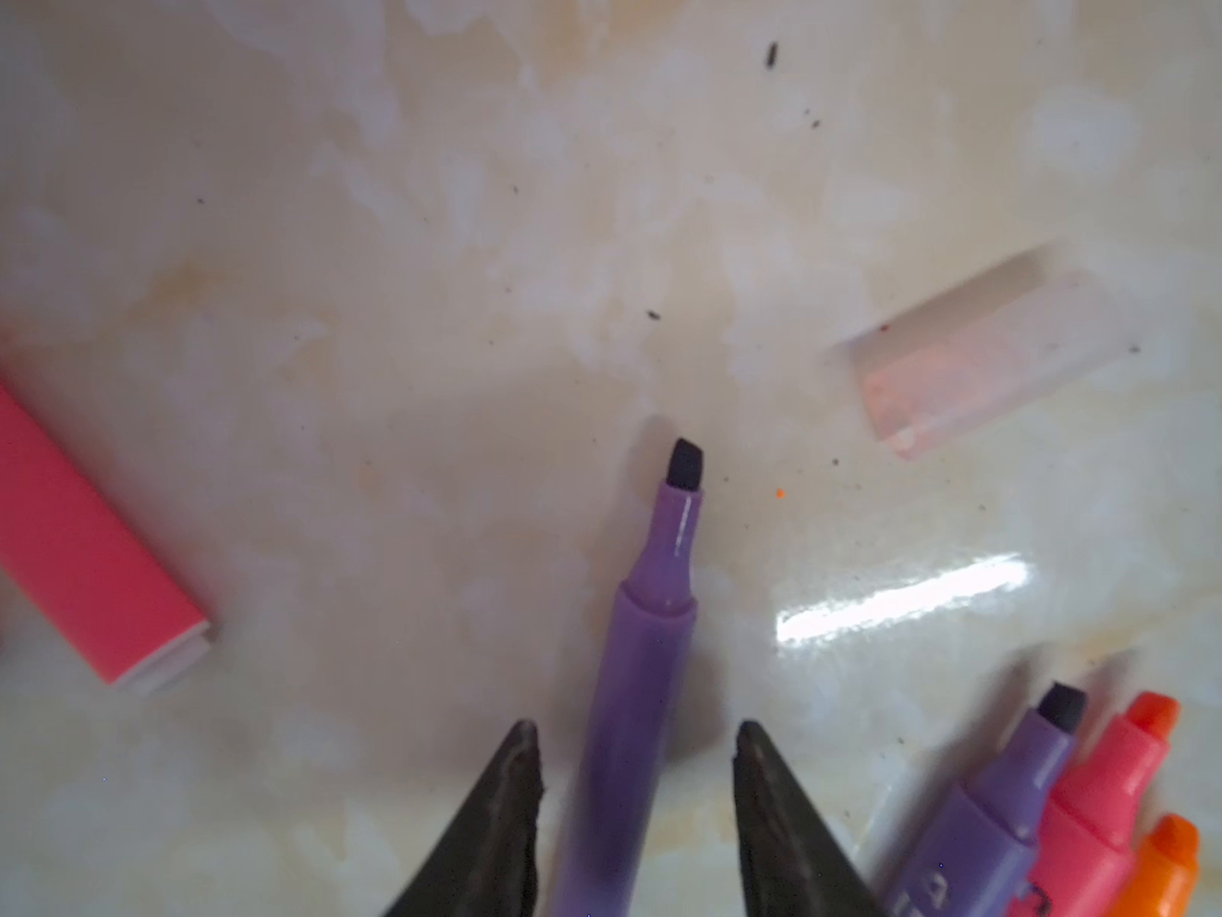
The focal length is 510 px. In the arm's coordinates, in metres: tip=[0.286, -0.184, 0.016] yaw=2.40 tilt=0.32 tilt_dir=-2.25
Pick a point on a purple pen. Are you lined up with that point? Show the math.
Purple pen: pixel (639, 689)
Where the gripper would land: (629, 755)
Gap right in the image ≈ 0.002 m
Gap up in the image ≈ 0.013 m
Image right, in the arm's axes = (cos(yaw), sin(yaw)) = (cos(2.40), sin(2.40)) = (-0.737, 0.675)
Image up, in the arm's axes = (-sin(yaw), cos(yaw)) = (-0.675, -0.737)
Move = gap right * image right + gap up * image up = 0.002 * (-0.737, 0.675) + 0.013 * (-0.675, -0.737) = (-0.010, -0.008) m
New position = tip + move = (0.286, -0.184) + (-0.010, -0.008) = (0.276, -0.192) m
Length of the move = sqrt((-0.010)^2 + (-0.008)^2) = 0.013 m
Lined up (within 0.02 m)? 0.013 < 0.02, so yes
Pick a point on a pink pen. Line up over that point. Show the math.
Pink pen: pixel (55, 510)
Where the gripper would land: (629, 755)
Gap right in the image ≈ -0.100 m
Gap up in the image ≈ 0.043 m
Image right, in the arm's axes = (cos(yaw), sin(yaw)) = (cos(2.40), sin(2.40)) = (-0.737, 0.675)
Image up, in the arm's axes = (-sin(yaw), cos(yaw)) = (-0.675, -0.737)
Move = gap right * image right + gap up * image up = -0.100 * (-0.737, 0.675) + 0.043 * (-0.675, -0.737) = (0.045, -0.099) m
New position = tip + move = (0.286, -0.184) + (0.045, -0.099) = (0.331, -0.283) m
Length of the move = sqrt(0.045^2 + (-0.099)^2) = 0.109 m
Lined up already (within 0.02 m)? 0.109 >= 0.02, so no
